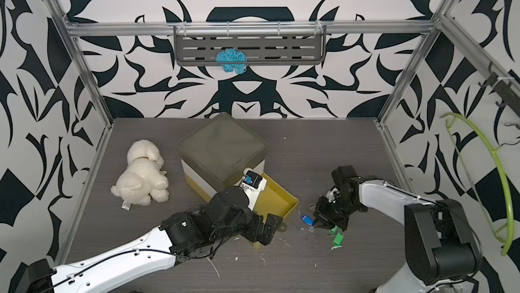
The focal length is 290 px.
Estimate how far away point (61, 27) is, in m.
0.920
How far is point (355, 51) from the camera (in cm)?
103.2
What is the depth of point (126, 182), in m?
0.898
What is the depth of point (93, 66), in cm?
106.5
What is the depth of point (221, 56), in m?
0.928
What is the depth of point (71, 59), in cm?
100.9
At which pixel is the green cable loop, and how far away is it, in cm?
(507, 239), 65.3 cm
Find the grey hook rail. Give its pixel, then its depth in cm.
(509, 96), 66.3 cm
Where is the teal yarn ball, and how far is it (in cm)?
(229, 54), 92.7 cm
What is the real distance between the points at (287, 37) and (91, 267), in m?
0.851
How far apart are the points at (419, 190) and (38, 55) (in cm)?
132.9
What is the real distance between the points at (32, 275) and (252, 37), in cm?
84.6
